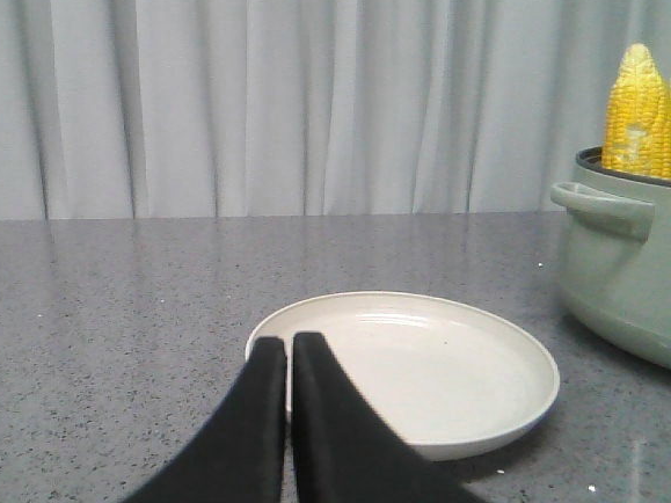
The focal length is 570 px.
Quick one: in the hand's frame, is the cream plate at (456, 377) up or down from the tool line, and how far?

16 cm down

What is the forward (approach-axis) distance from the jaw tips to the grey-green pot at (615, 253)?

26 cm

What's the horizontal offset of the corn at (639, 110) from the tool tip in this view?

27 cm to the right

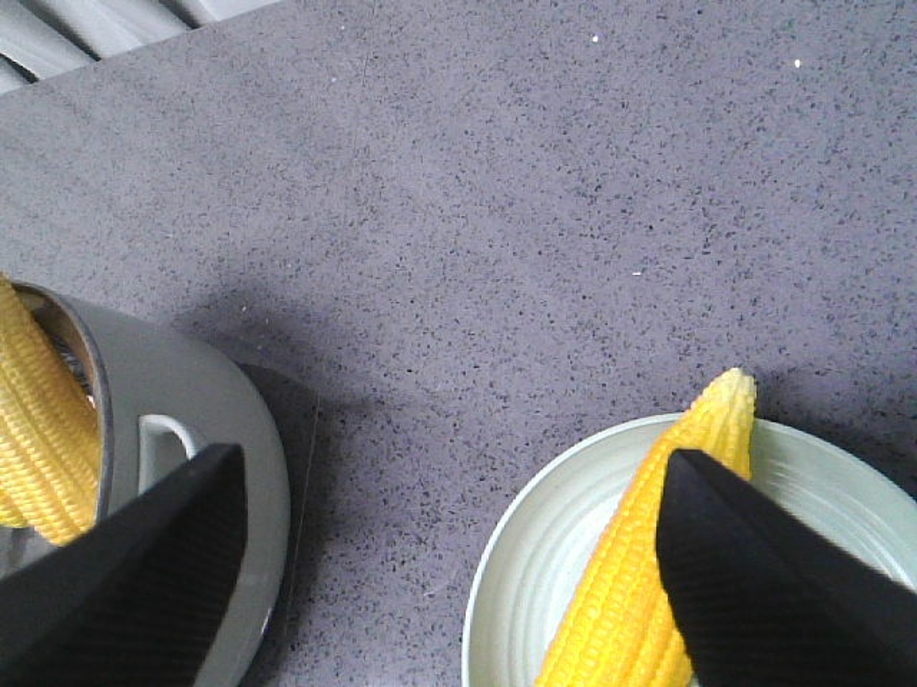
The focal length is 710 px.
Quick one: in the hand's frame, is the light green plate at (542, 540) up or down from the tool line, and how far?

14 cm down

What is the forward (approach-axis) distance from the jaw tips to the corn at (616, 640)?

10 cm

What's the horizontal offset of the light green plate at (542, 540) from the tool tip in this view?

4 cm to the right

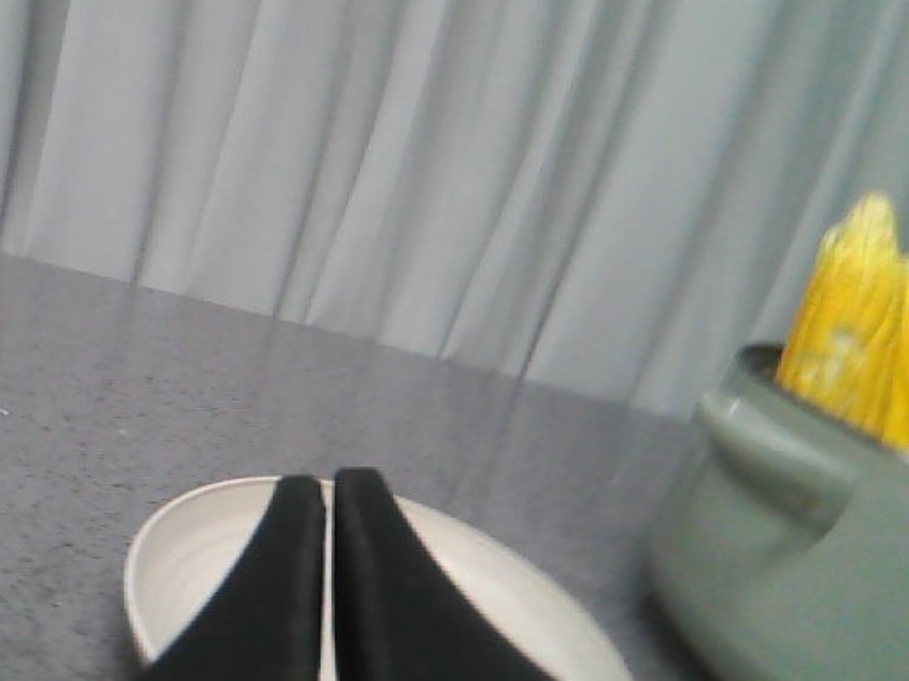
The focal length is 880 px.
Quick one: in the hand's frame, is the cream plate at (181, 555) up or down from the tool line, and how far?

15 cm down

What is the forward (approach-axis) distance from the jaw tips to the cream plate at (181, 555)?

19 cm

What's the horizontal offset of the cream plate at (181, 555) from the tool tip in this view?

5 cm to the left

